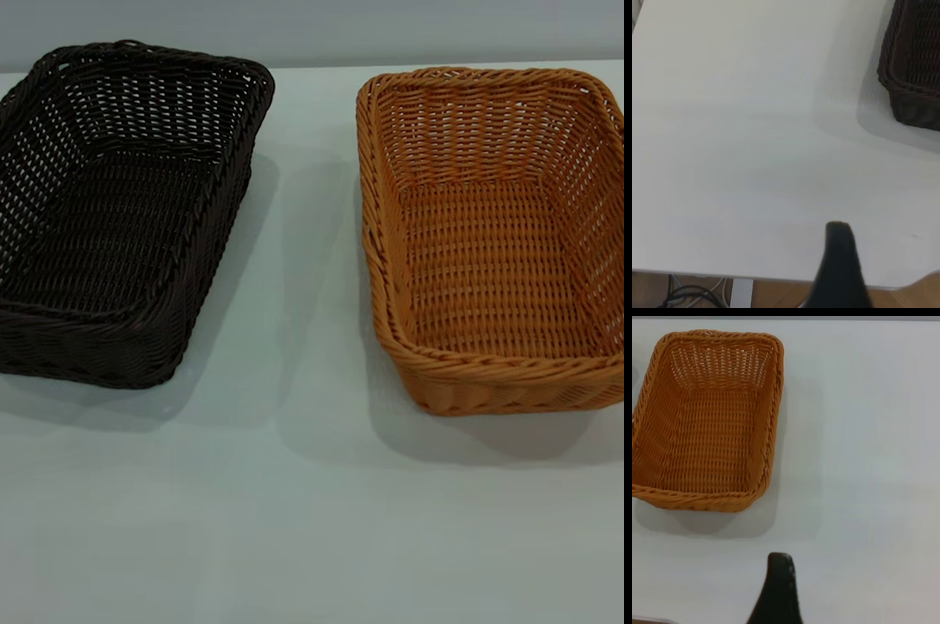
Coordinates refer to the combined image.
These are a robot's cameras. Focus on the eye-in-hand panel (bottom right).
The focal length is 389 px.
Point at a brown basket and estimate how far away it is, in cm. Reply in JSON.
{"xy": [689, 499], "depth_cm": 43.8}
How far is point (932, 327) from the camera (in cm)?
70.9
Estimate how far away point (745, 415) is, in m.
0.620
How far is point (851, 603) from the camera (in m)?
0.456
